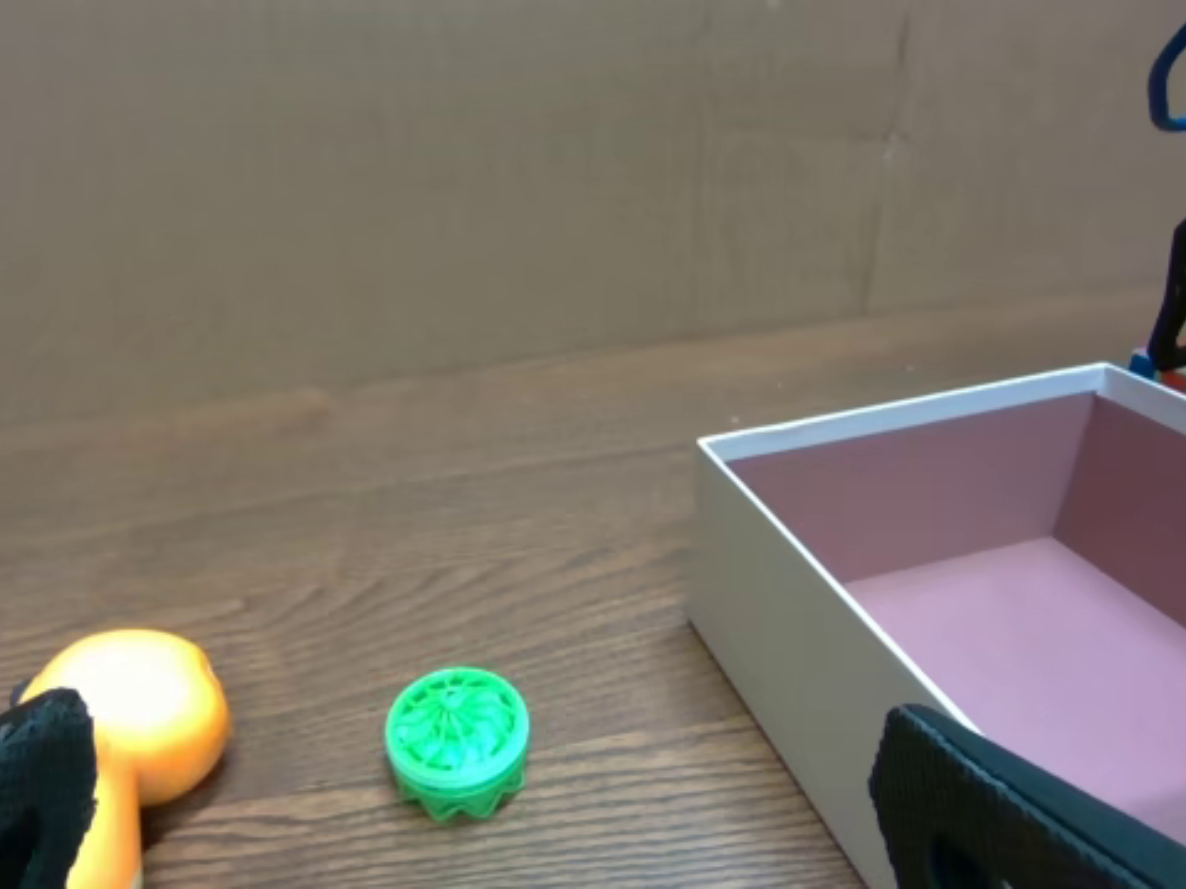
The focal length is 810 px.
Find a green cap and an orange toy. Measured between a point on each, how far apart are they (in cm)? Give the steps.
Green cap: at (455, 717), depth ≈ 28.4 cm
Orange toy: at (137, 670), depth ≈ 27.2 cm
Offset across the image ≈ 11.0 cm
Depth offset = 28.4 − 27.2 = 1.2 cm
Distance = √(offset across the image² + depth offset²) = √(11.0² + 1.2²) = 11.1 cm
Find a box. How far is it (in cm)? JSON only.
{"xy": [984, 554], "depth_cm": 37.3}
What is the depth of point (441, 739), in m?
0.28
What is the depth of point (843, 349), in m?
0.59
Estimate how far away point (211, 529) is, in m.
0.44
